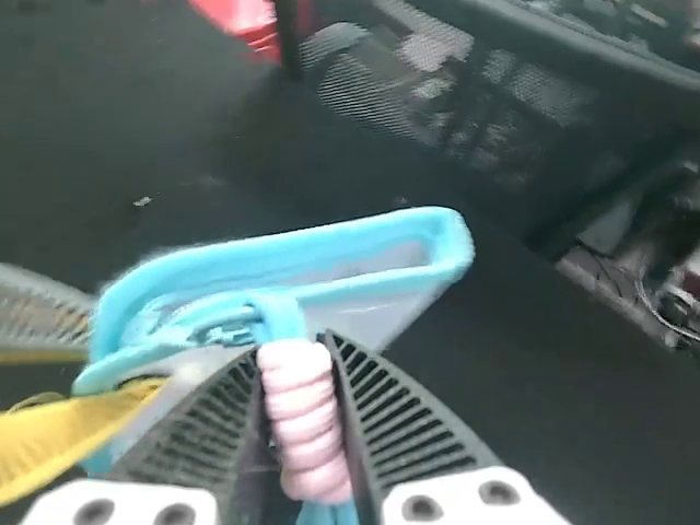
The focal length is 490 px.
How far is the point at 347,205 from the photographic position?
476mm

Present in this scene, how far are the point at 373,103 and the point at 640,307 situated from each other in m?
1.007

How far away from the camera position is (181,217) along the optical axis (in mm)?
425

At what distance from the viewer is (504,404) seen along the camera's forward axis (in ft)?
1.243

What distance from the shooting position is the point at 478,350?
405 mm

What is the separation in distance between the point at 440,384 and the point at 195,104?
1.230 feet

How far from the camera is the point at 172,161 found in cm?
46.2

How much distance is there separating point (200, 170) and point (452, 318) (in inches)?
10.53

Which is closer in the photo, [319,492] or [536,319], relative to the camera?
[319,492]

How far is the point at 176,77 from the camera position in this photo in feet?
1.762

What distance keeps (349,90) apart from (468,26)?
7.29 inches

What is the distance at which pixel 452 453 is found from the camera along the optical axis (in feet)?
0.290

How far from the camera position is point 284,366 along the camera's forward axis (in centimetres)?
11.6

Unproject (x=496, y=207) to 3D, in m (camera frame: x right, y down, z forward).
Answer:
(0.151, -0.062, 0.544)

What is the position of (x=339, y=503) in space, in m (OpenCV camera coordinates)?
(-0.005, 0.056, 0.115)

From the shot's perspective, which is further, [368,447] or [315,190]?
[315,190]

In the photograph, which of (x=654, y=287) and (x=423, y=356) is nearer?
(x=423, y=356)
